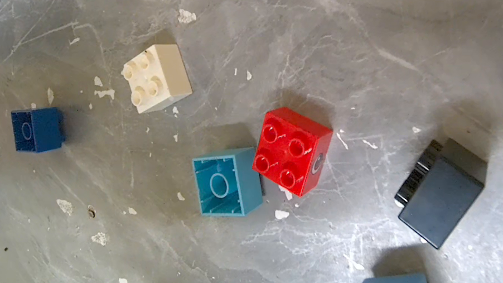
**Question:** Give me the width of the cream-white square brick at pixel (155, 75), please. [inches] Leave out the unit.
**Answer:** 1.4

**Question:** What depth does the camera see the light blue square brick at pixel (229, 182) at in inches? Leave out the unit.
**Answer:** 8.3

**Question:** Find the depth of the cream-white square brick at pixel (155, 75). [inches] Leave out the unit.
**Answer:** 9.1

**Question:** In three-dimensional space, how far apart are the light blue square brick at pixel (229, 182) and the cream-white square brick at pixel (155, 75) in inches? Leave out the unit.
**Answer:** 3.1

